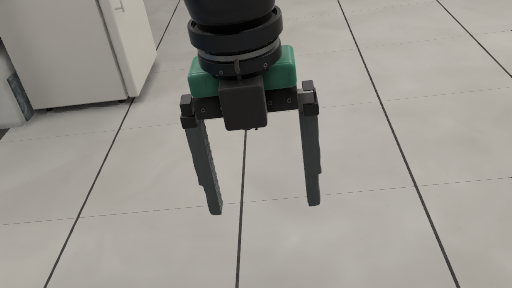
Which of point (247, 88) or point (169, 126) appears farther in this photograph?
point (169, 126)

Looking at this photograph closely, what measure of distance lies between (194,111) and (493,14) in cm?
297.6

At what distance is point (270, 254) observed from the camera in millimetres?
1514

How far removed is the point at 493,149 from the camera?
180.1 centimetres

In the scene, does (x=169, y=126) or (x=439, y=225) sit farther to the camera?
(x=169, y=126)

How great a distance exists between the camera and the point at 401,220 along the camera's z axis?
1561 millimetres

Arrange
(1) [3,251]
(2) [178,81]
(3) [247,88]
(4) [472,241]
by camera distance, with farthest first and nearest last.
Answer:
1. (2) [178,81]
2. (1) [3,251]
3. (4) [472,241]
4. (3) [247,88]

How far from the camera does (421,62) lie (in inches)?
97.25

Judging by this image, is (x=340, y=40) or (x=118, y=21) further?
(x=340, y=40)

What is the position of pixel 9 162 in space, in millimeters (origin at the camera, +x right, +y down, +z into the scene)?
(-1134, 85, 2192)

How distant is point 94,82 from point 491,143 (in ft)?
6.11

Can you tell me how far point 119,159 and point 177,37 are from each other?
1416 millimetres

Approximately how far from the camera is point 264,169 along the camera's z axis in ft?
6.20

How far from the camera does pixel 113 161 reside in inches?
81.98

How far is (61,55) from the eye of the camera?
2.36 metres

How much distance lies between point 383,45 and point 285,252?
162.4 cm

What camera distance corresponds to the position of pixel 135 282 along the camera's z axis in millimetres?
1492

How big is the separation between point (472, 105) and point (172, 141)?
1.33 m

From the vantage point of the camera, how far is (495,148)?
5.921 feet

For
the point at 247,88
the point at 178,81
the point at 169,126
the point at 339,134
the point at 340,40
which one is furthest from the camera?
the point at 340,40

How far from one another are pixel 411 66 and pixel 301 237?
130.8 centimetres

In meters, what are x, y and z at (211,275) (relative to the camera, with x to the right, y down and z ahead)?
(-0.138, 0.407, 1.475)

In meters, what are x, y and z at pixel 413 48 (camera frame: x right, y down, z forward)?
(0.866, -0.525, 2.621)
